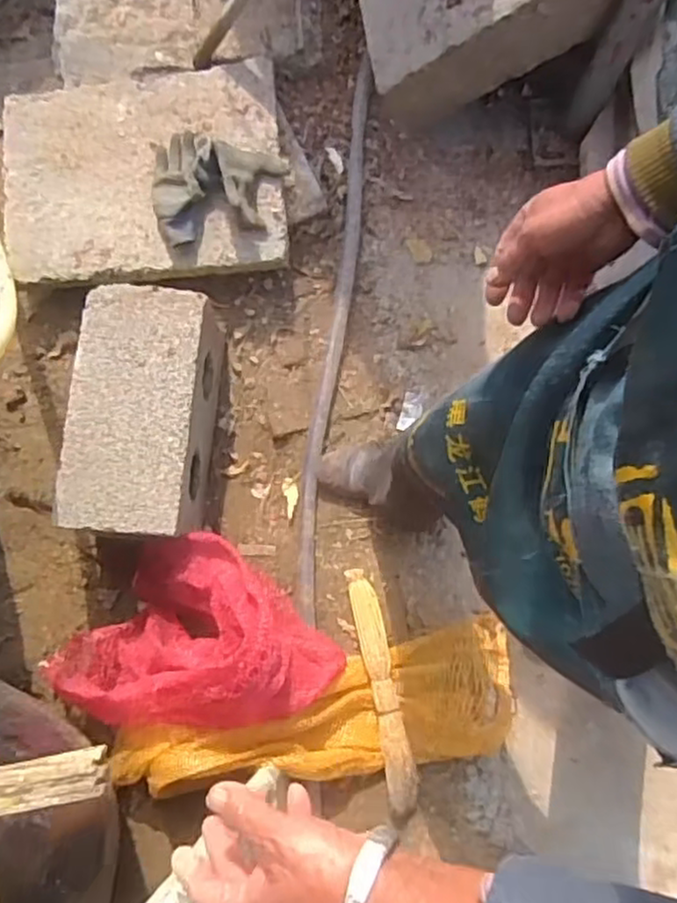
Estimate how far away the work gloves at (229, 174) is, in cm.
122.0
